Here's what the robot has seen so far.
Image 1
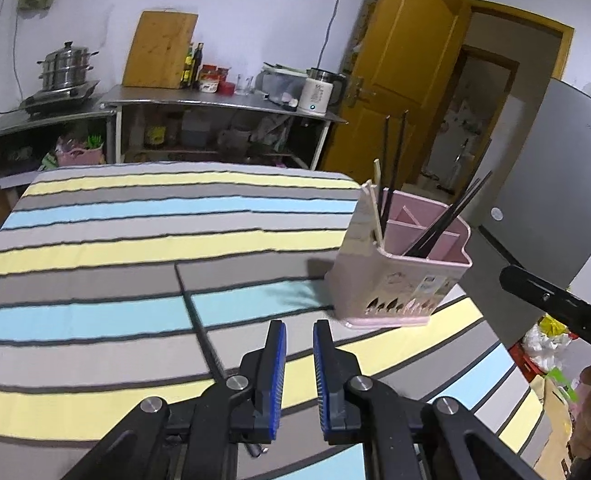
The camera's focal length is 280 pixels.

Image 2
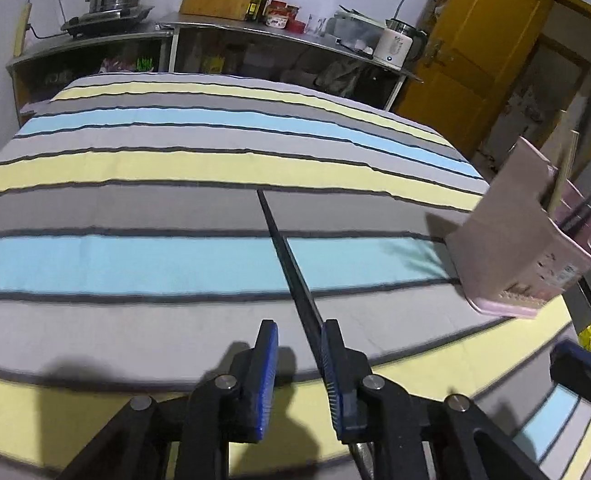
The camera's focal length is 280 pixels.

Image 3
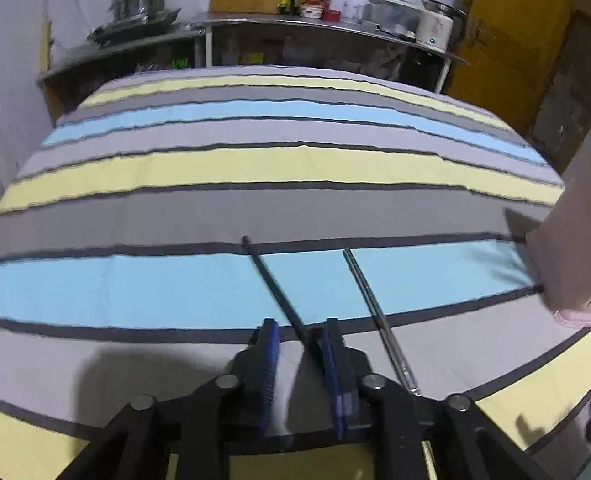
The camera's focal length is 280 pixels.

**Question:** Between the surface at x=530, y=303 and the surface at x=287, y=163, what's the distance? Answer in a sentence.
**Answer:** Taking depth into account, the surface at x=530, y=303 and the surface at x=287, y=163 are 214 mm apart.

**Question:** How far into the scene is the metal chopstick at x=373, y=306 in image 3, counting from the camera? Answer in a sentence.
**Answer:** The scene depth at the metal chopstick at x=373, y=306 in image 3 is 139 mm.

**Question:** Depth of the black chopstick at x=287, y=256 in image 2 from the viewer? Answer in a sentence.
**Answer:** The depth of the black chopstick at x=287, y=256 in image 2 is 193 mm.

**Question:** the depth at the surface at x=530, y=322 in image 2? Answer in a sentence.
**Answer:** The z-distance from the camera to the surface at x=530, y=322 in image 2 is 227 mm.

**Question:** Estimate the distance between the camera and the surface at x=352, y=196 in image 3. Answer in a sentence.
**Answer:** As far as I can tell, the surface at x=352, y=196 in image 3 is 192 mm from the camera.

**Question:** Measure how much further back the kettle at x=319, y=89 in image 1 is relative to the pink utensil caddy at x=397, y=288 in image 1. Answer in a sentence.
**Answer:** Seen from the camera, the kettle at x=319, y=89 in image 1 lies further off than the pink utensil caddy at x=397, y=288 in image 1 by about 923 mm.

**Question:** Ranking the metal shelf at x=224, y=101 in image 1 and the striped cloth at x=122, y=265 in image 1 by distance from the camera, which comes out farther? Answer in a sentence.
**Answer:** In terms of distance to the camera, between the metal shelf at x=224, y=101 in image 1 and the striped cloth at x=122, y=265 in image 1 the larger belongs to the metal shelf.

